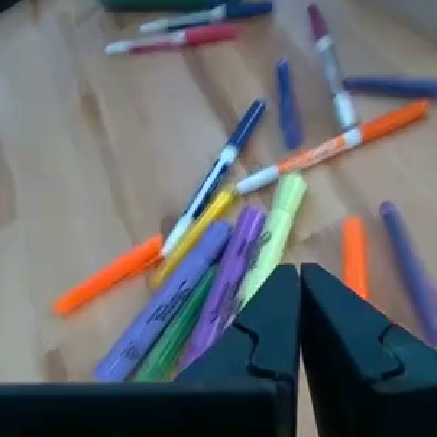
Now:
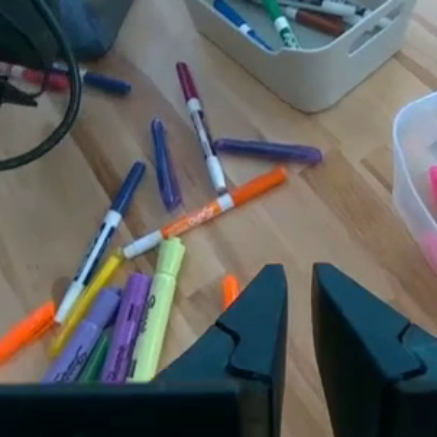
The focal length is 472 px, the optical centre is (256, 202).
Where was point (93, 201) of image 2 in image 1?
[209, 139]
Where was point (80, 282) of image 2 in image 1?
[188, 217]
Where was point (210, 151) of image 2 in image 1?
[339, 87]
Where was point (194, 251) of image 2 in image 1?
[315, 188]
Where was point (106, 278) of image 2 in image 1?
[216, 213]
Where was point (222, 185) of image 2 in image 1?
[350, 122]
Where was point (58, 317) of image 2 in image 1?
[164, 251]
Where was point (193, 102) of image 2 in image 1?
[323, 40]
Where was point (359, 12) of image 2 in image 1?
out of view
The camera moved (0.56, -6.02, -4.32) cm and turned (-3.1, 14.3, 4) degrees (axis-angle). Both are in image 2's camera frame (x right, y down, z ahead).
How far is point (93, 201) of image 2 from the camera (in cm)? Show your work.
Same point in image 1: (209, 139)
Lens distortion: small
With the camera's turn undone = (209, 139) rotated by (3.1, -14.3, -4) degrees = (78, 116)
Parallax in y = 116 - 201 = -85 px
Pixels from centre = 116 - 202 = -86 px
Depth = (focal length * move down - pixels from centre * move ahead) / parallax = (472 * (-6.02) - (-86) * (-4.32)) / (-85) = (-2841.44 - 371.52) / (-85) = -3212.96 / (-85) = 37.8 cm
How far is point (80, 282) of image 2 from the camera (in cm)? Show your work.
Same point in image 1: (188, 217)
Lens distortion: small
With the camera's turn undone = (188, 217) rotated by (3.1, -14.3, -4) degrees = (61, 201)
Parallax in y = 201 - 282 = -81 px
Pixels from centre = 201 - 202 = -1 px
Depth = (focal length * move down - pixels from centre * move ahead) / parallax = (472 * (-6.02) - (-1) * (-4.32)) / (-81) = (-2841.44 - 4.32) / (-81) = -2845.76 / (-81) = 35.1 cm
